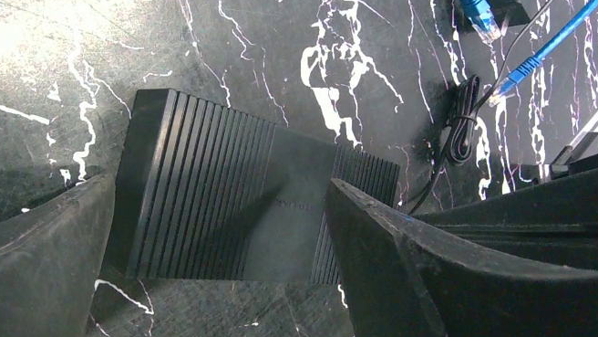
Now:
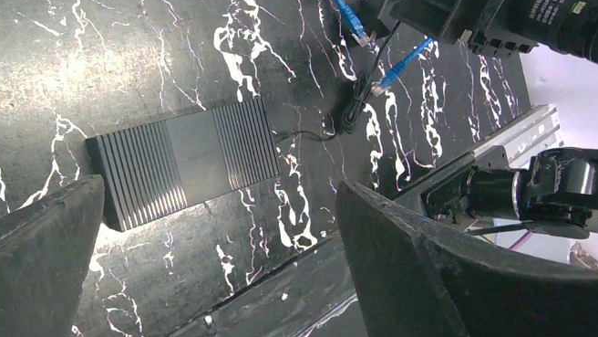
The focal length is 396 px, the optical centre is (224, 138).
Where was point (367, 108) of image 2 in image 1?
[478, 123]
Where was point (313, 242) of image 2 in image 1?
hidden
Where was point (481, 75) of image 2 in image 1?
[586, 45]
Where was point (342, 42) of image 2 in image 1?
[454, 35]
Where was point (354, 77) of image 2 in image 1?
[464, 83]
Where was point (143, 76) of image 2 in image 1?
hidden
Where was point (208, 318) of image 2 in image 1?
out of view
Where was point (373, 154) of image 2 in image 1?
[481, 184]
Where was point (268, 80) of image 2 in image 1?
[371, 118]
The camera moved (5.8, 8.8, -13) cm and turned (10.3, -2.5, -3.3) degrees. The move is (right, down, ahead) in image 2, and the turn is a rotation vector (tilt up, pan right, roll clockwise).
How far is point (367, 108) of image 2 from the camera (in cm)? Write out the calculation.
Match in image 1: (478, 123)
Lens distortion: small
Without the rotation = (478, 123) rotated by (-10.3, 2.5, 3.3) degrees = (505, 211)
Disparity in x = 505 − 367 = 138 px
Pixels from centre = 505 − 224 = 281 px
Depth = (focal length × move right − pixels from centre × move ahead) ÷ disparity = (396 × 5.8 − 281 × (-13)) ÷ 138 = (2296.8 − (-3653)) ÷ 138 = 5949.8 ÷ 138 = 43.1 cm
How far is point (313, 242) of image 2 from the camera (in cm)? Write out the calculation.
Match in image 1: hidden, so can't triangulate
Depth ≈ 37.4 cm
